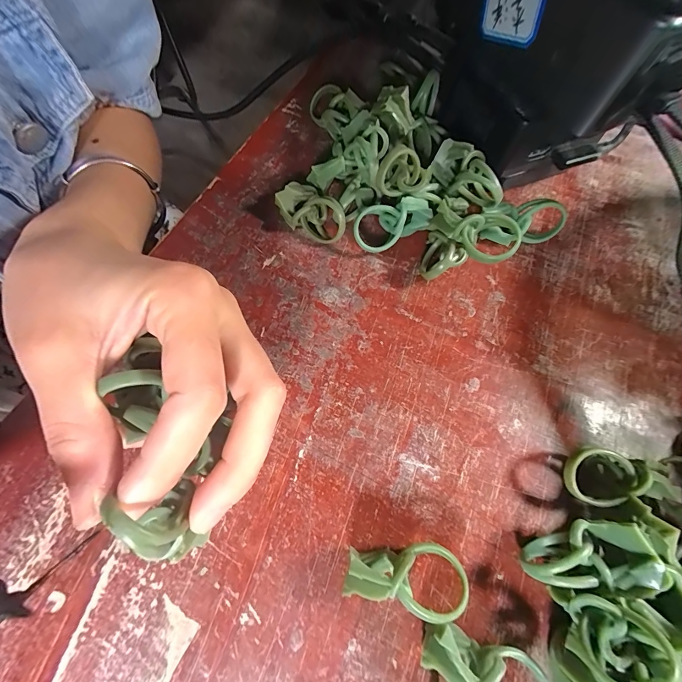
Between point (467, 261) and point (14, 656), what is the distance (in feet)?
0.868

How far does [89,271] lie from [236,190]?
12.1 centimetres

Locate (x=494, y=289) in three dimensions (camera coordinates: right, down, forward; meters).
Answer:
(0.088, -0.029, 0.191)

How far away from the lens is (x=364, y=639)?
13.2 cm

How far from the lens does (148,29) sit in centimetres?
21.8

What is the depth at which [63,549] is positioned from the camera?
138 millimetres

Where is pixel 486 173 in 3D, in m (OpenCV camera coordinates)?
(0.076, -0.087, 0.175)

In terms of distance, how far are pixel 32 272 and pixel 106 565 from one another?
0.384 ft

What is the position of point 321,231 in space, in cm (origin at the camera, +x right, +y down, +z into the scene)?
(-1.1, -6.5, 19.9)

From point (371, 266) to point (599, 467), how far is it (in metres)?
0.148

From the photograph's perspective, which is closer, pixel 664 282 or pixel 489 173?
pixel 489 173

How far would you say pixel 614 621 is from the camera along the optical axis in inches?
4.58

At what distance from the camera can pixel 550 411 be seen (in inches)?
6.62

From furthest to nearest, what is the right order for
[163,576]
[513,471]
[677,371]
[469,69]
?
1. [469,69]
2. [677,371]
3. [513,471]
4. [163,576]

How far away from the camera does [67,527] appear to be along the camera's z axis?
0.141 m

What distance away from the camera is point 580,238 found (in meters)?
0.207

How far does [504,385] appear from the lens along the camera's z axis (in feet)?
0.562

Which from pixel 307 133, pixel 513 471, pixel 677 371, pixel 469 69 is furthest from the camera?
pixel 307 133

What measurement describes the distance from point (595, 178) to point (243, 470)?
0.279 meters

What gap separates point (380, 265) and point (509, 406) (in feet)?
0.334

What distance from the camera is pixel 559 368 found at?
176 millimetres

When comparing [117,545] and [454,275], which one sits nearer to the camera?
[117,545]
